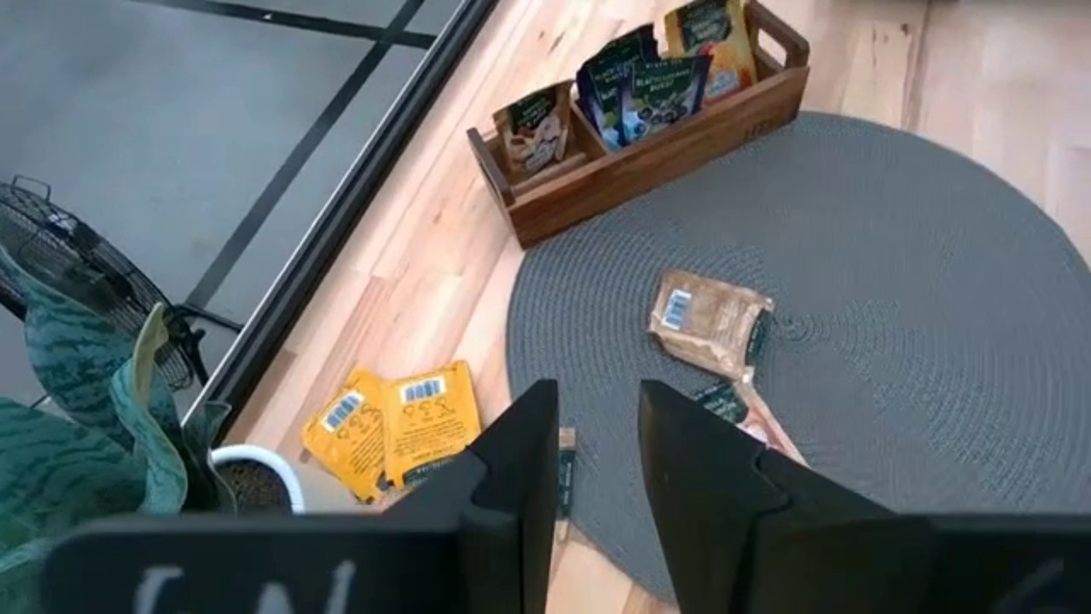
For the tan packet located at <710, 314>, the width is 2.9in.
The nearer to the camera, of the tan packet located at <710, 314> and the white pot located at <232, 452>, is the white pot.
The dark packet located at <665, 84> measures 2.3in across.
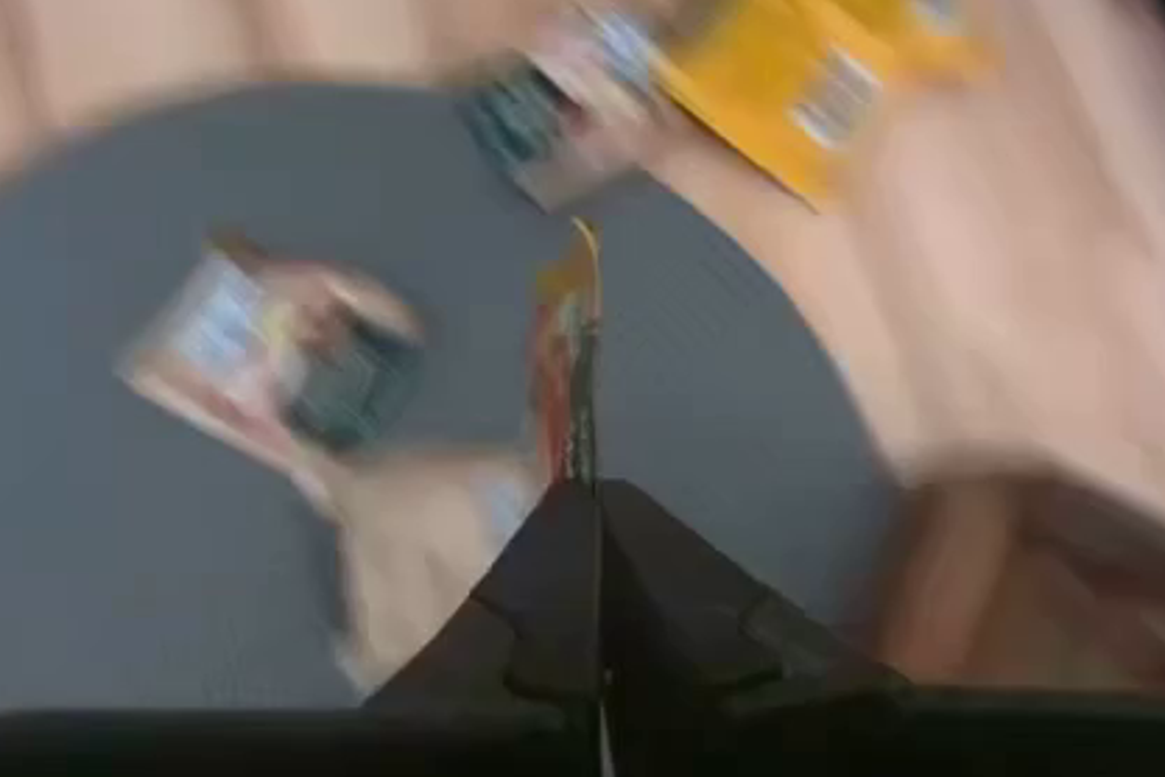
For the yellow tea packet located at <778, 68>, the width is 2.8in.
